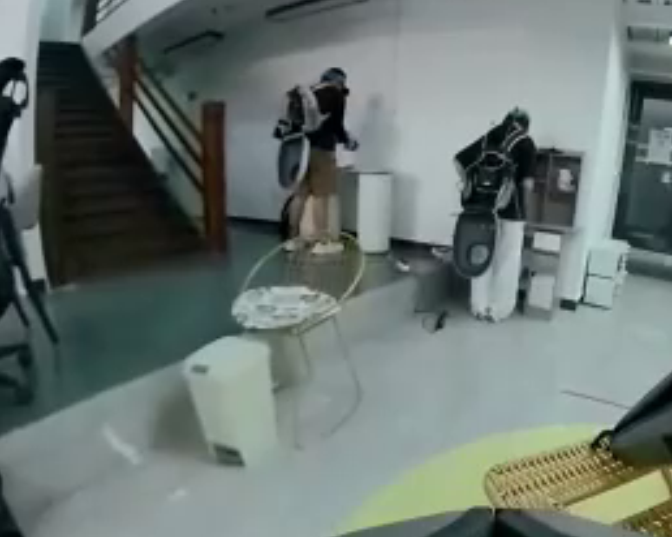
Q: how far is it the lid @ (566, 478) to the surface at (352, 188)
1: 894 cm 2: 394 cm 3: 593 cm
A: 2
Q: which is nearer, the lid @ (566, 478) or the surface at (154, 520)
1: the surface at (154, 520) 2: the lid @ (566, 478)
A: 2
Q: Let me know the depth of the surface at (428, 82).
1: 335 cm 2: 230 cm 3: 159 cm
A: 1
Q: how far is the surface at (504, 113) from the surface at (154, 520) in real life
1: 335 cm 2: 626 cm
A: 1
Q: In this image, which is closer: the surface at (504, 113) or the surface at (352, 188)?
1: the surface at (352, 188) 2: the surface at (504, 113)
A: 2
